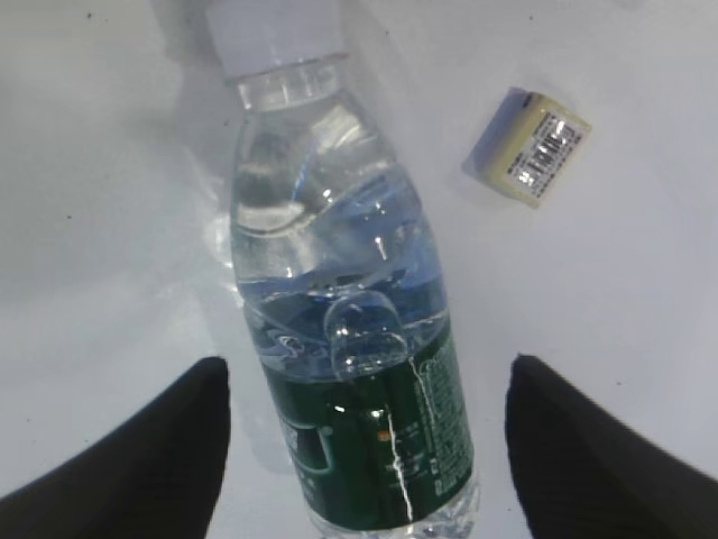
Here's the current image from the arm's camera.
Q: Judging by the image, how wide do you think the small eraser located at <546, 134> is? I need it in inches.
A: 0.9
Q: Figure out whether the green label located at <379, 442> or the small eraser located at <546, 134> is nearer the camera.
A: green label
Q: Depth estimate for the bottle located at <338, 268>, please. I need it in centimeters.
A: 13.9
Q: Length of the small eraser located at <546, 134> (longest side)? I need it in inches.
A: 1.3
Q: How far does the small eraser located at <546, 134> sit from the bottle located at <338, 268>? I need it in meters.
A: 0.086
